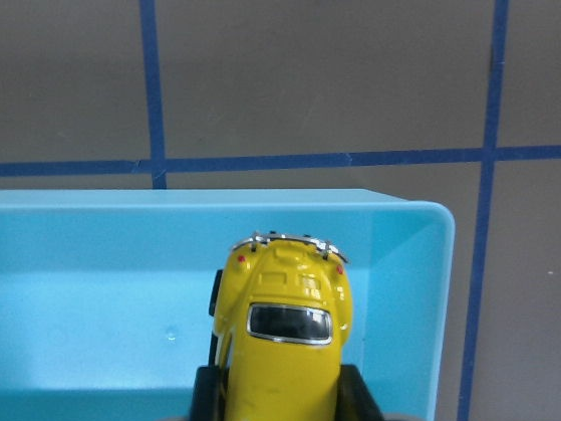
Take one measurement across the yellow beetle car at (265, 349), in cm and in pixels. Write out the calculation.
Real size ≈ 4.3 cm
Edges: (215, 349), (341, 349)
Size in pixels = 341 − 215 = 126 px
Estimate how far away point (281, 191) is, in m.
0.32
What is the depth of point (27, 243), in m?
0.34
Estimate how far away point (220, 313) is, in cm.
15.5
